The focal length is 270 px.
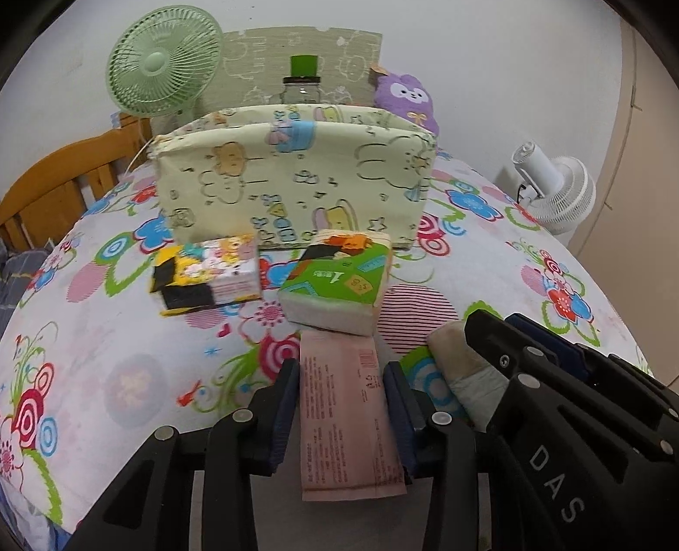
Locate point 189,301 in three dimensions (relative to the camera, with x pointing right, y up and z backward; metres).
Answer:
(-0.092, -0.014, -0.146)

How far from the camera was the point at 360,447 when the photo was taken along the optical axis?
8.8 centimetres

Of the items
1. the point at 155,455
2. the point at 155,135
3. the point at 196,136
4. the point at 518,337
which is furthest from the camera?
the point at 155,135

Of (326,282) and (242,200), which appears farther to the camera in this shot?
(242,200)

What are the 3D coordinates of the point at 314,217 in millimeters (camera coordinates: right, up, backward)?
(-18, 41, -187)

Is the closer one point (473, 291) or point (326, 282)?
point (326, 282)

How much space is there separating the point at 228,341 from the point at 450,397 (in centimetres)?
12.7

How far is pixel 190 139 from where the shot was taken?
131mm

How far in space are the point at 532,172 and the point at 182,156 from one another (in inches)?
30.76

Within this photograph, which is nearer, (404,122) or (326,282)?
(326,282)

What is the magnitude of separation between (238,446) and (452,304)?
0.523 feet

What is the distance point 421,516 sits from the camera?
0.07 meters

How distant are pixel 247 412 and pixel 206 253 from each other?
0.12m

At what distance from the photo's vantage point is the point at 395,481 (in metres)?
0.07

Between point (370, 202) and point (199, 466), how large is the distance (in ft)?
0.58

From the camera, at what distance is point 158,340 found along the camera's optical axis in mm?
135

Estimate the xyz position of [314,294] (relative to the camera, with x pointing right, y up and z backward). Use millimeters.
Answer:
(-13, -10, -133)

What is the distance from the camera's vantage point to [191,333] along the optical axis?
142 mm

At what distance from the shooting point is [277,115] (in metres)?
0.25

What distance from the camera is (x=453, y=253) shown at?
0.725 ft

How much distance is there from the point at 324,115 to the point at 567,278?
1.062 feet

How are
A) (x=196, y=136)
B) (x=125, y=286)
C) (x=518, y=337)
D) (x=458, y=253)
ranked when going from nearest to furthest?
1. (x=518, y=337)
2. (x=196, y=136)
3. (x=125, y=286)
4. (x=458, y=253)

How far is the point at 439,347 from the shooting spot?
13.9cm
